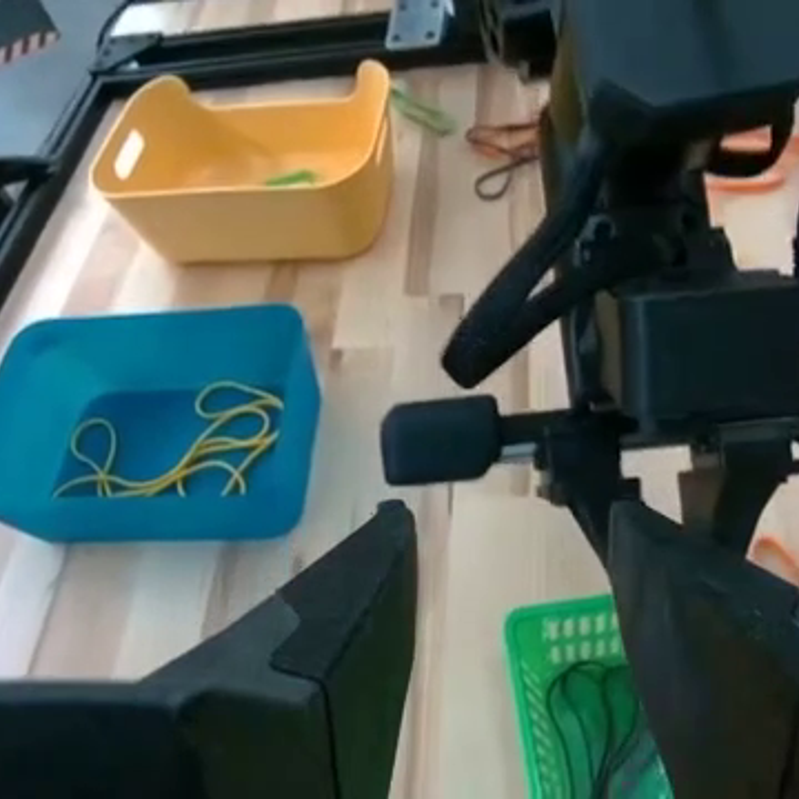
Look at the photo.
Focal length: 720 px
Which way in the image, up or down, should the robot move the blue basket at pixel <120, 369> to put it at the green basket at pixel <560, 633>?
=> down
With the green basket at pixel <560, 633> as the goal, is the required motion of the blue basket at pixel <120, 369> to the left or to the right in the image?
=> right
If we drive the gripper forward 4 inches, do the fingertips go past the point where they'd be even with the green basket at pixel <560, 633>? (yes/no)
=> no
